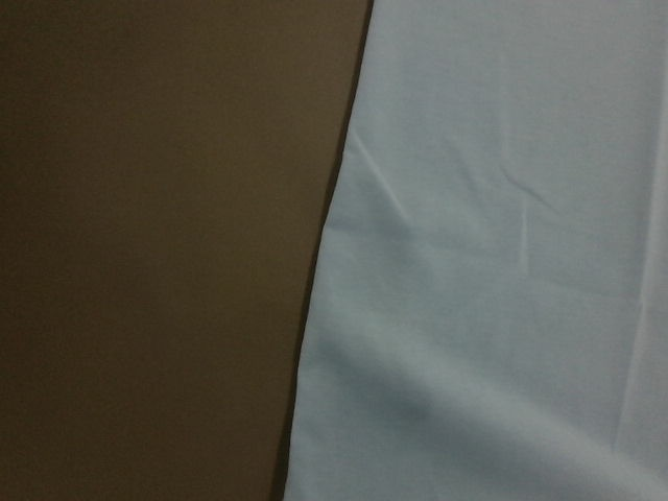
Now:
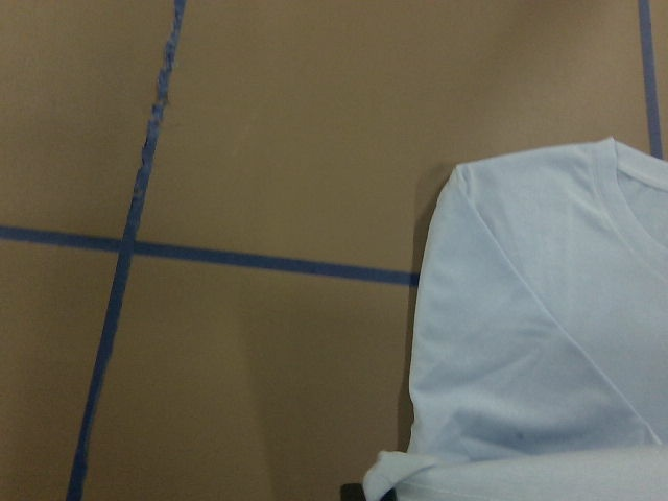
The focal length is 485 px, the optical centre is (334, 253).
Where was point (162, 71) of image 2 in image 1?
out of view
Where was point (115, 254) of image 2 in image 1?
out of view
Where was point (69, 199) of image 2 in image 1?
out of view
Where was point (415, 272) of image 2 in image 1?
out of view
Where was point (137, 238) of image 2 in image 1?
out of view
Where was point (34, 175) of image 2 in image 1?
out of view
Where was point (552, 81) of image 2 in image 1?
out of view
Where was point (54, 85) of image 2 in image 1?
out of view
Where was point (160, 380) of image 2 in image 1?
out of view
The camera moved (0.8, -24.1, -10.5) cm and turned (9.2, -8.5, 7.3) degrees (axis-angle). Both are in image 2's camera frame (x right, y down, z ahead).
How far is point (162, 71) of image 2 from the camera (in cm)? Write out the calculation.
In image 1: out of view, so can't triangulate
Depth: about 39.2 cm
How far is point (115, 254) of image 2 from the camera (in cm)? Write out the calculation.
In image 1: out of view, so can't triangulate
Depth: about 35.3 cm
